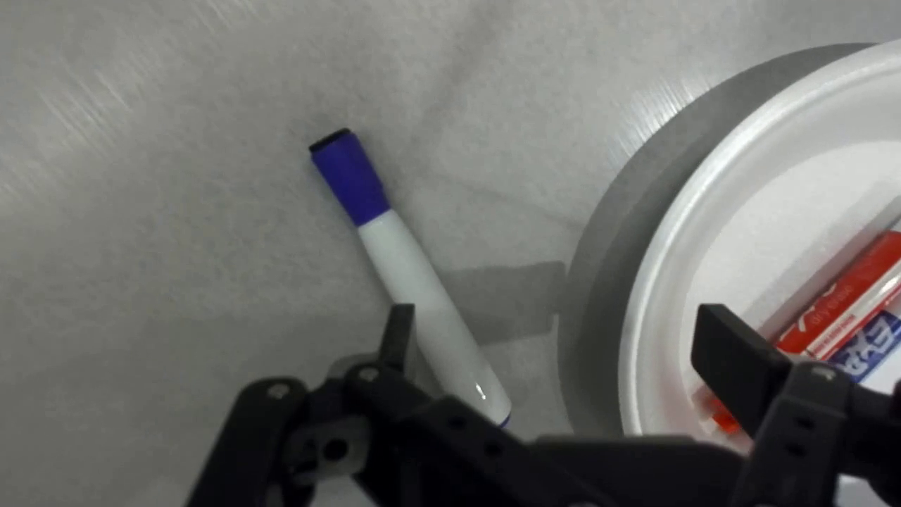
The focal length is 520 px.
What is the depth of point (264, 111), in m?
0.188
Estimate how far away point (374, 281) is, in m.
0.205
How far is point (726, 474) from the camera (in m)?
0.087
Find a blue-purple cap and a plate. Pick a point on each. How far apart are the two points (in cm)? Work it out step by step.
Blue-purple cap: pixel (351, 179), depth ≈ 17.7 cm
Plate: pixel (658, 296), depth ≈ 18.9 cm
Difference in the image plane ≈ 11.7 cm
Depth difference = 18.9 - 17.7 = 1.2 cm
Straight-line distance = √(difference in the image plane² + depth difference²) = √(11.7² + 1.2²) = 11.8 cm
